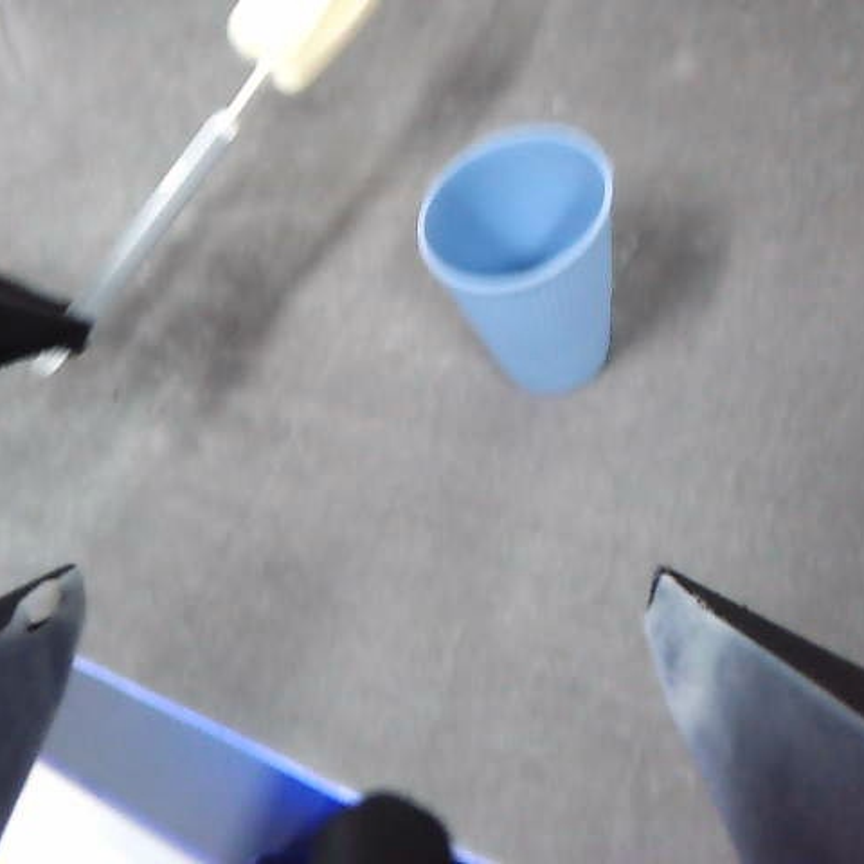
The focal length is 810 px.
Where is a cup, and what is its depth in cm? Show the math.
Position in the image: (513, 229)
Opposite edges: (513, 380), (516, 128)
Apparent span = √((516 − 513)² + (380 − 128)²) = 252 px
Real span ≈ 11.9 cm
Distance from the camera = focal length × real span ÷ apparent span = 810 × 11.9 ÷ 252 = 38.2 cm
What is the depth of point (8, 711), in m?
0.106
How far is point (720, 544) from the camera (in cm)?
35.0
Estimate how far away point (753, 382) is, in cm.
37.7
